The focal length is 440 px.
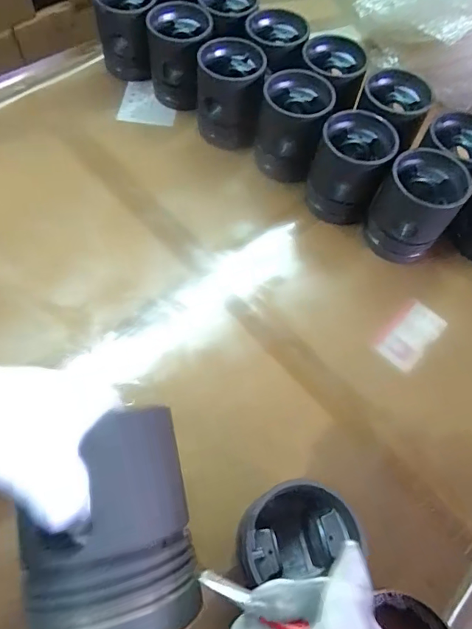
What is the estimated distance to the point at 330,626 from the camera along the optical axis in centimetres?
19.3

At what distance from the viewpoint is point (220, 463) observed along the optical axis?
17.64 inches

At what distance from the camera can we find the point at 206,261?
0.56m

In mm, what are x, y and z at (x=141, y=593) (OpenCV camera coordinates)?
(-45, 132, 210)

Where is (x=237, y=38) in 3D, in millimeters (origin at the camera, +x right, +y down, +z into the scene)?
(3, -379, 608)

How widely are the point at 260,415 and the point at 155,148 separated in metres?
0.42

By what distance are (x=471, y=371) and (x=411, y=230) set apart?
0.603ft

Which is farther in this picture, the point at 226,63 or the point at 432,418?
the point at 226,63

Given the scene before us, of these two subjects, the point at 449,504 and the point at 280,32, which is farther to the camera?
the point at 280,32

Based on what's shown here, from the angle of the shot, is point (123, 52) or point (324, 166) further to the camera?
point (123, 52)

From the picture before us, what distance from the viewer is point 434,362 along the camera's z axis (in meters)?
0.53

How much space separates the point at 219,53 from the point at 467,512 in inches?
25.22

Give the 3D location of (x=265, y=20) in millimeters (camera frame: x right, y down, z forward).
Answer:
(45, -438, 661)

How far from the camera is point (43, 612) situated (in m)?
0.20

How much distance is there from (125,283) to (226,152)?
0.28 m

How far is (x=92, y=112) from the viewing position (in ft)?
2.25

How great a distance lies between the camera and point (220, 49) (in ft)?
2.01

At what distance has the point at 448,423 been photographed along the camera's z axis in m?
0.49

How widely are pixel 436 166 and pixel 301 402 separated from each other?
33.3 cm

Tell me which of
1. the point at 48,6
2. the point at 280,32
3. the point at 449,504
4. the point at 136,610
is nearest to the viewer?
the point at 136,610

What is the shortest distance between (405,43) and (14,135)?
24.78 inches

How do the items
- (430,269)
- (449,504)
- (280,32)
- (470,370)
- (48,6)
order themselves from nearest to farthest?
(449,504), (470,370), (430,269), (280,32), (48,6)

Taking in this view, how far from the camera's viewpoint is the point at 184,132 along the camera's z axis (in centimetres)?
67.7
